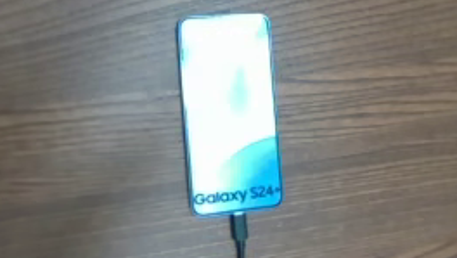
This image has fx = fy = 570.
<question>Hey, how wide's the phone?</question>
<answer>7.3cm</answer>
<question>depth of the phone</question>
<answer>45.5cm</answer>
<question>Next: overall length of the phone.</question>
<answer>15.9cm</answer>
